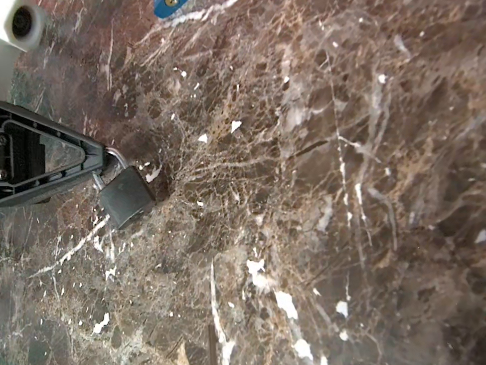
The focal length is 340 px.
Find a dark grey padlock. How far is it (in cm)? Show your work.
Position in the image: (127, 201)
Endpoints: (99, 197), (139, 173)
Apparent size = √((139 - 99)² + (197 - 173)²) = 47 px
Physical size ≈ 3.5 cm
Depth = focal length · physical size / apparent size = 340 · 3.5 / 47 = 25.3 cm
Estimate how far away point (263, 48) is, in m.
0.191
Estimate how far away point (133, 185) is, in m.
0.237
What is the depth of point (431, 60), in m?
0.129
